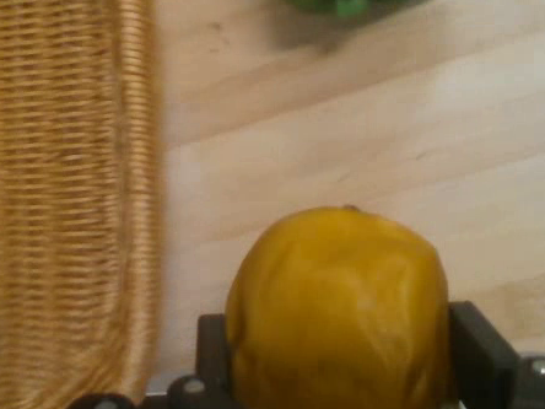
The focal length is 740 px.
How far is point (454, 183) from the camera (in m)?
0.31
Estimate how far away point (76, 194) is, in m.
0.37
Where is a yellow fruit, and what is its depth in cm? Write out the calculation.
Position in the image: (338, 301)
Edges: (231, 348), (446, 326)
Apparent size = √((446 − 231)² + (348 − 326)²) = 216 px
Physical size ≈ 4.7 cm
Distance from the camera = focal length × physical size ÷ apparent size = 740 × 4.7 ÷ 216 = 16.1 cm
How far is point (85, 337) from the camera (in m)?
0.36
